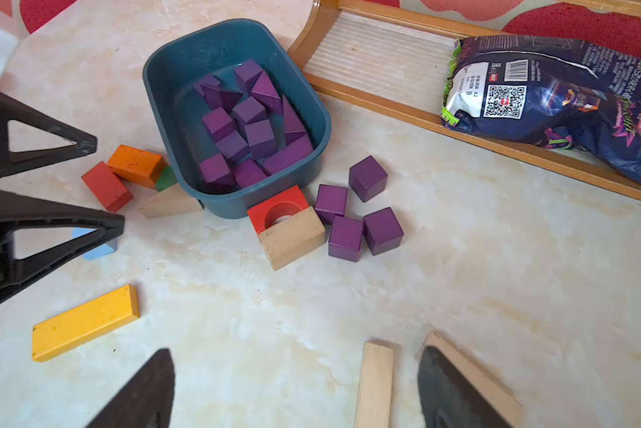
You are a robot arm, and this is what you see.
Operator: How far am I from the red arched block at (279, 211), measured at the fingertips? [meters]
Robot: 0.257 metres
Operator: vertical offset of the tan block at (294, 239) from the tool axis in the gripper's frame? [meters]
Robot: Down: 0.105 metres
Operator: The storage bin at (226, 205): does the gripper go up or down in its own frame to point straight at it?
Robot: Down
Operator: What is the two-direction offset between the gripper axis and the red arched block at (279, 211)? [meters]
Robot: Left: 0.016 metres, then down: 0.099 metres
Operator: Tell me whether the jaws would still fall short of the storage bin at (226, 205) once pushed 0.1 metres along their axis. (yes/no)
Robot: Yes
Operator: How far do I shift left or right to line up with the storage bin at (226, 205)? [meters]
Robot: Left: 0.064 metres
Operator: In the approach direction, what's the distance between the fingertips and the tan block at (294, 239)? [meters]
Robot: 0.198 metres
